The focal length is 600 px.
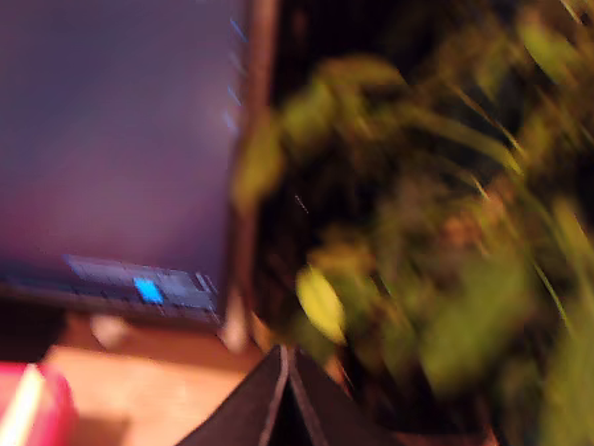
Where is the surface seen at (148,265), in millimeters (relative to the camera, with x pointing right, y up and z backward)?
(-116, -33, -466)

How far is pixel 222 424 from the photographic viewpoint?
0.093m

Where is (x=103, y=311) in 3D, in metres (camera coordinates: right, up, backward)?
(-0.161, -0.074, -0.496)

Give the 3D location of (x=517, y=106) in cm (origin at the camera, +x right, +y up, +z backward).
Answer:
(15.4, 8.1, -42.8)

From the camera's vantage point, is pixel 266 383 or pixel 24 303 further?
pixel 24 303

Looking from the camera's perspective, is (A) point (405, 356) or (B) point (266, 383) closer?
(B) point (266, 383)

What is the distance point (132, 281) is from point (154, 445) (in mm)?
159

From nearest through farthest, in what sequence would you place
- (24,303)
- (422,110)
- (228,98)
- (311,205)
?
(228,98) < (422,110) < (311,205) < (24,303)

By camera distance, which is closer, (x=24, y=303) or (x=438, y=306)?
(x=438, y=306)

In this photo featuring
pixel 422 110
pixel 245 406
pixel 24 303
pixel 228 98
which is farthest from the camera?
pixel 24 303

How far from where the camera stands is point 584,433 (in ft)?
1.313

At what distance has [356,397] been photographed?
22.26 inches

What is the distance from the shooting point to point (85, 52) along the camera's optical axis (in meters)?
0.384

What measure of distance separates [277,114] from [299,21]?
0.083 meters

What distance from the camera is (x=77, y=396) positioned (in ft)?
1.837

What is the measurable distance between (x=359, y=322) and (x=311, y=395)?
36.1 centimetres

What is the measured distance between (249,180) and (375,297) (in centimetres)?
12.6

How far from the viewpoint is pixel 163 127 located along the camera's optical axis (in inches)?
15.96

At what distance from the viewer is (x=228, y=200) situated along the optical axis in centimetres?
42.9

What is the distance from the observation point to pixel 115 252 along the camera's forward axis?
46.3 centimetres

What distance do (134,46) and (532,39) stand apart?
259mm

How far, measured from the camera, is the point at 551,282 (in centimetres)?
40.7

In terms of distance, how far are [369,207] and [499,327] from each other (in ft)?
0.449
